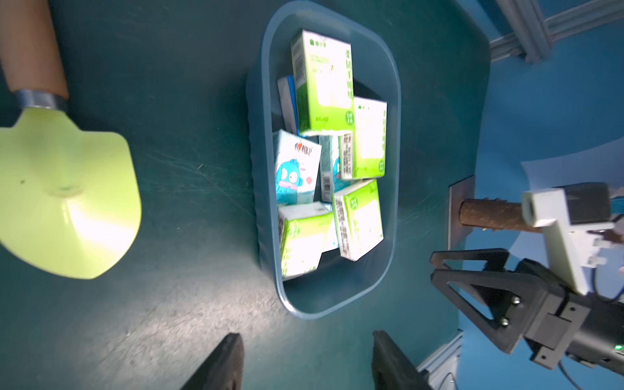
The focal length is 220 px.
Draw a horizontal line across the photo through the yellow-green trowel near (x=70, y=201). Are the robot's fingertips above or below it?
below
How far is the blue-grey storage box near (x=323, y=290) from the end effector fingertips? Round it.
15 centimeters
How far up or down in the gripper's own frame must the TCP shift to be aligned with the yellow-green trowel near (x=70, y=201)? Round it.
3 centimeters up
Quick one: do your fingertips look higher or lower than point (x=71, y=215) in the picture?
lower
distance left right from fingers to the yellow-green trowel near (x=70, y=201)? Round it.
15 centimeters to the left
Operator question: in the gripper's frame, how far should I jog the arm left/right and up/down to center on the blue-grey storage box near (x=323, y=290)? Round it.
2 centimeters to the right, then 9 centimeters down
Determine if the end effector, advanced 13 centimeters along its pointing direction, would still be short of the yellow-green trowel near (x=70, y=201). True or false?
false
